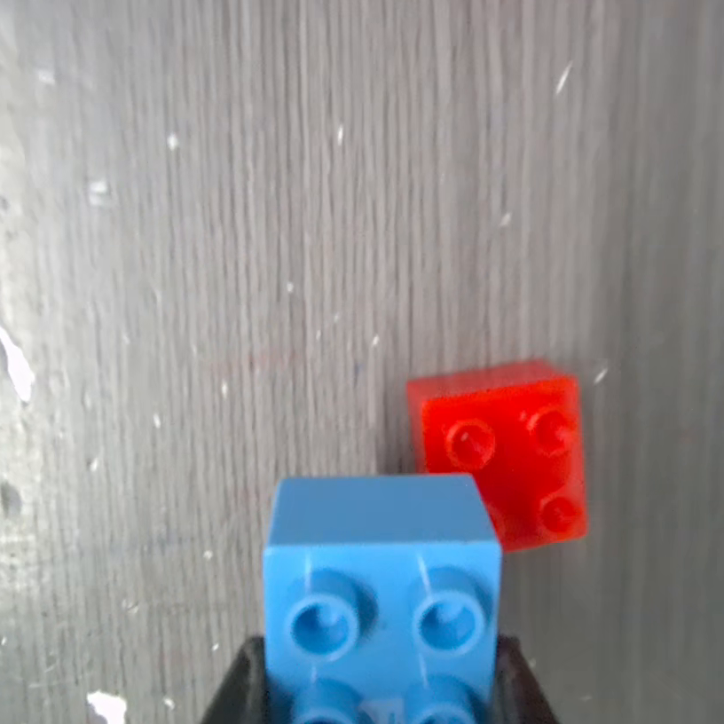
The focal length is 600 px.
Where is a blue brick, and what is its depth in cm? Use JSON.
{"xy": [383, 550], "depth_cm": 7.5}
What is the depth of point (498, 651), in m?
0.09
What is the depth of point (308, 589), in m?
0.07
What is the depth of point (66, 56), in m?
0.12
